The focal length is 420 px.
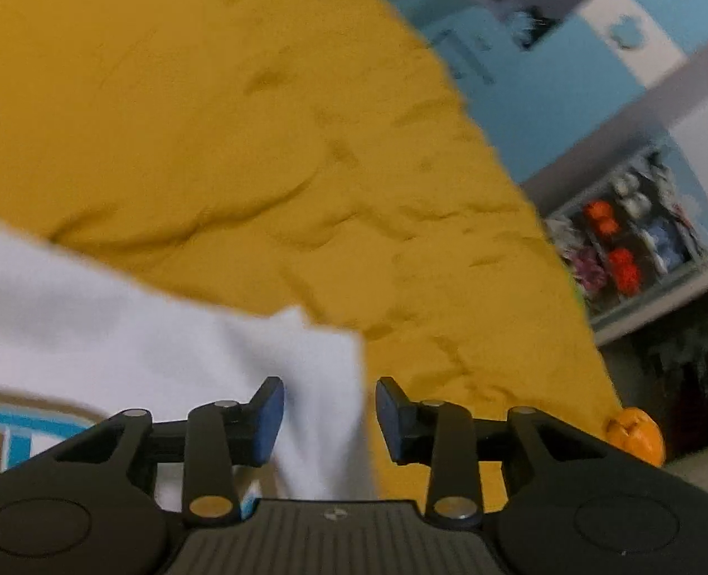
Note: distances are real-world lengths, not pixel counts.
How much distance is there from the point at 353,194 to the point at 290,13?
32.2 centimetres

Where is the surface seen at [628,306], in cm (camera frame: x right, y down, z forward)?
(114.8, 7.8, 146.9)

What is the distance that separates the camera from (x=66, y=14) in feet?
0.79

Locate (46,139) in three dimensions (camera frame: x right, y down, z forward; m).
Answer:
(-0.191, -0.093, 0.195)

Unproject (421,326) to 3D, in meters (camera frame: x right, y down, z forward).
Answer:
(0.049, 0.028, 0.301)

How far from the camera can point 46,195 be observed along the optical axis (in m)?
0.18

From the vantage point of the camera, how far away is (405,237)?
34.2 cm

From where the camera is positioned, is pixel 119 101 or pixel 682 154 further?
pixel 682 154

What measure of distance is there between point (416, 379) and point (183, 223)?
0.580ft

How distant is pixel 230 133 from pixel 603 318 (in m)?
1.75

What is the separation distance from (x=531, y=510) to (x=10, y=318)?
7.39 inches

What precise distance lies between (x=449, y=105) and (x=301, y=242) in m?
0.44

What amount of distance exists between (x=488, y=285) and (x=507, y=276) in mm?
41

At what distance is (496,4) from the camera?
1.48m

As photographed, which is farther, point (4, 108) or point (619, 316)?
point (619, 316)

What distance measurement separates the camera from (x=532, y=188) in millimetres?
1508

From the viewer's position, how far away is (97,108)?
0.23 meters

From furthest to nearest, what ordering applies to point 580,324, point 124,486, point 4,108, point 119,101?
point 580,324 > point 119,101 > point 4,108 > point 124,486

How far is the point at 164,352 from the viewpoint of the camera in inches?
6.42

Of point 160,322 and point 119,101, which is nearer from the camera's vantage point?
point 160,322

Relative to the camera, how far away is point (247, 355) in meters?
0.17

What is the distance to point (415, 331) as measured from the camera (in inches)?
11.61

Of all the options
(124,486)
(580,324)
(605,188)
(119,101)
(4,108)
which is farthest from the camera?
(605,188)
